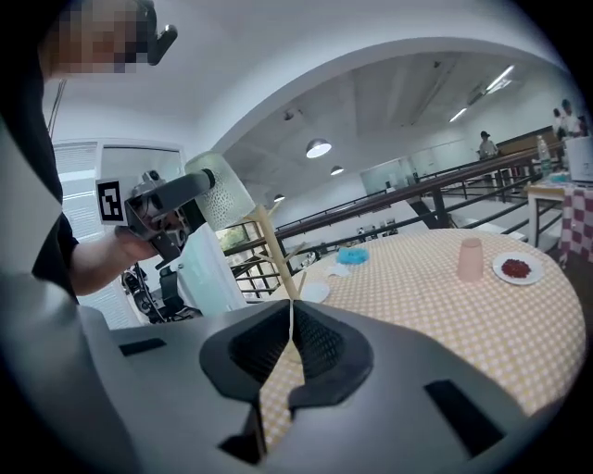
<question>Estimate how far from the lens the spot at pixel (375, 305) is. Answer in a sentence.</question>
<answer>Seen from the camera, the spot at pixel (375, 305) lies at a depth of 0.32 m.</answer>
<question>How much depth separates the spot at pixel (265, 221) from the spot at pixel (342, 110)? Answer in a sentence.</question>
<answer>Taking the spot at pixel (265, 221) as the reference, the spot at pixel (342, 110) is farther away by 2.94 m.</answer>
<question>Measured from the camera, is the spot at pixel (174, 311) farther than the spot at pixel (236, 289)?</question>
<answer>yes</answer>
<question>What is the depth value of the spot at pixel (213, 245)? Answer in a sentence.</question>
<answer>From where the picture was taken, the spot at pixel (213, 245) is about 1.44 m away.</answer>
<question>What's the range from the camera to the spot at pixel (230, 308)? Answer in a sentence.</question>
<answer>Relative to the camera, the spot at pixel (230, 308) sits at a depth of 1.45 m.</answer>
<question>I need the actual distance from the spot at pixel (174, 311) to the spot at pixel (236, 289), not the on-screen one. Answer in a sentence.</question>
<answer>The real-world distance between the spot at pixel (174, 311) and the spot at pixel (236, 289) is approximately 1.62 m.</answer>
